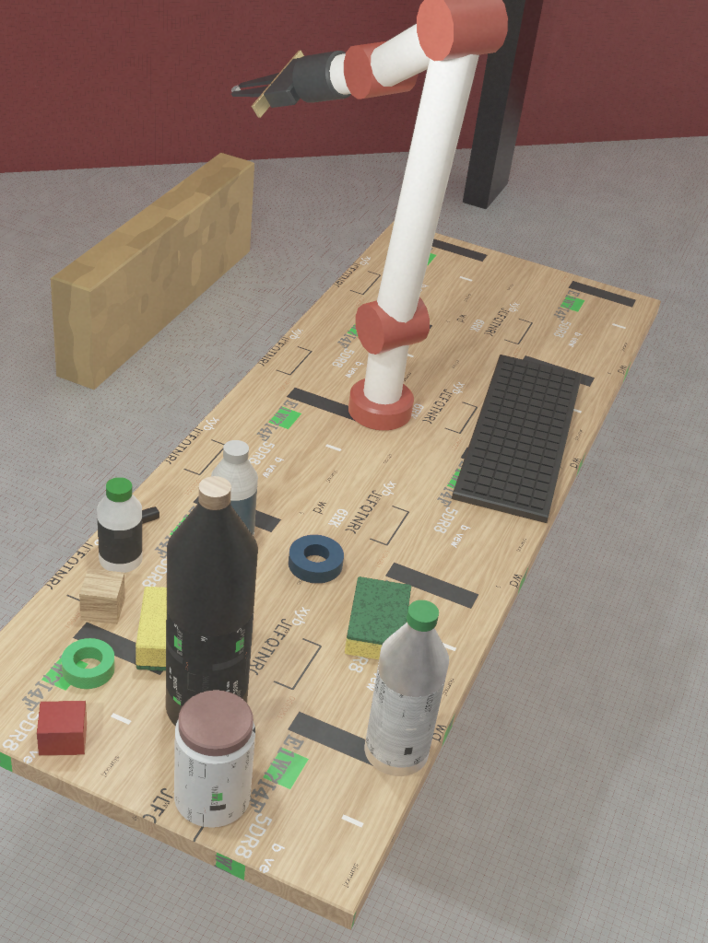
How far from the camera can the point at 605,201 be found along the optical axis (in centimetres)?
382.9

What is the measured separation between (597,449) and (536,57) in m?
1.648

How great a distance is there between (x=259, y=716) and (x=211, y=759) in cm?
18.6

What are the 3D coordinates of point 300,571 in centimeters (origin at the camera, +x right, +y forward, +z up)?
(-6.4, 150.0, -12.1)

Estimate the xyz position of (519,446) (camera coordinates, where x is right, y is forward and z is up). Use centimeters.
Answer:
(23.2, 173.4, 3.6)

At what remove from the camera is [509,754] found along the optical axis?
6.974 ft

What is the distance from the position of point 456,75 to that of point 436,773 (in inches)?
46.08

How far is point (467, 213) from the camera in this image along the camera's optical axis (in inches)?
144.62

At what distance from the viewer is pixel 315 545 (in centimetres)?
153.4

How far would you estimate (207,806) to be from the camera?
119.7 cm

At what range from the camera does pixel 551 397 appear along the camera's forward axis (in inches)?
72.26

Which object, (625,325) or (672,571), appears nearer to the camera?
(625,325)

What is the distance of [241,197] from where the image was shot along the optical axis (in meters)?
3.191

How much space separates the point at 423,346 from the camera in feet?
6.357

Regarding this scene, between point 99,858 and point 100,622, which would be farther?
point 99,858

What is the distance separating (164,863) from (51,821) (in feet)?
0.636

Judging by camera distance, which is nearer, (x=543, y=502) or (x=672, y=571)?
(x=543, y=502)
